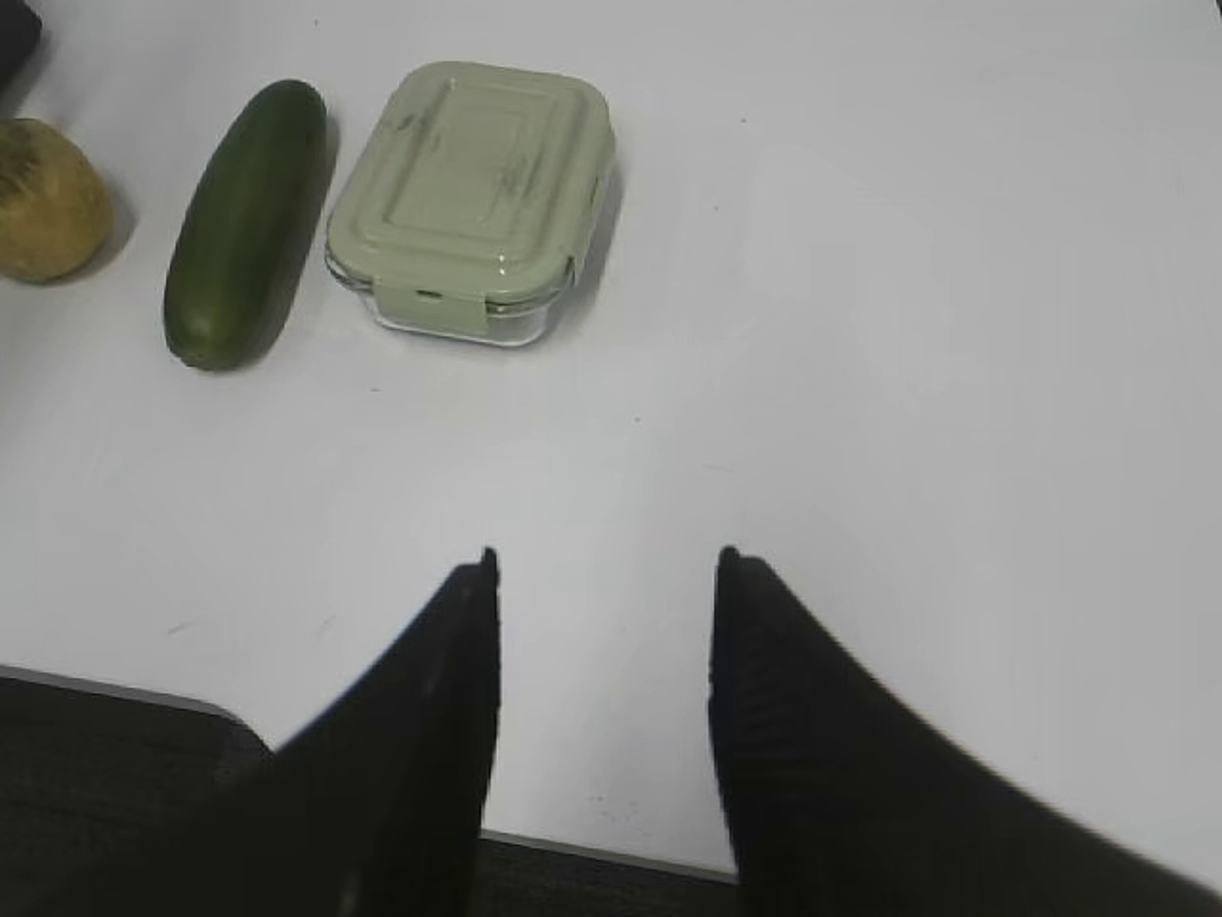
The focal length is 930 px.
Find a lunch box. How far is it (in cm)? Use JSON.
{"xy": [472, 197], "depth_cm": 39.6}
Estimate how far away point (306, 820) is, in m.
0.067
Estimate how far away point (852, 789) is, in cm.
7.1
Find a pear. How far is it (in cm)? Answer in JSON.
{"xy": [48, 201], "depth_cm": 40.3}
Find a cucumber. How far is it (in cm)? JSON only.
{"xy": [245, 218], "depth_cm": 41.3}
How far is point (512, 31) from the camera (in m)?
0.555
